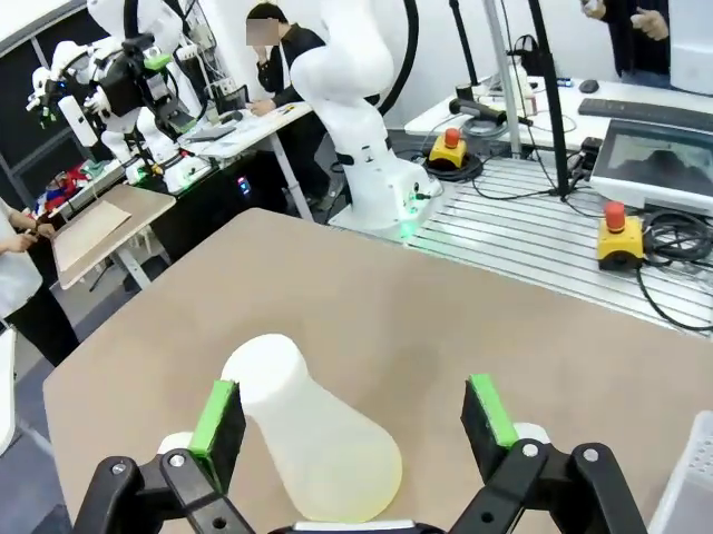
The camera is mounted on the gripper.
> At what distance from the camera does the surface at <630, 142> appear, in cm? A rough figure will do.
approximately 74 centimetres
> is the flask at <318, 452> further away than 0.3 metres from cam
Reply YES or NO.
NO
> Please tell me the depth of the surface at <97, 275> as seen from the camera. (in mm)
approximately 3424 millimetres
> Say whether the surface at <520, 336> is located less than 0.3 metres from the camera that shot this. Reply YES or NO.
NO
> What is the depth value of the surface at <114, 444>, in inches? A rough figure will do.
approximately 17 inches
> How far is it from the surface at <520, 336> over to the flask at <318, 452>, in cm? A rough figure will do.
approximately 25 centimetres
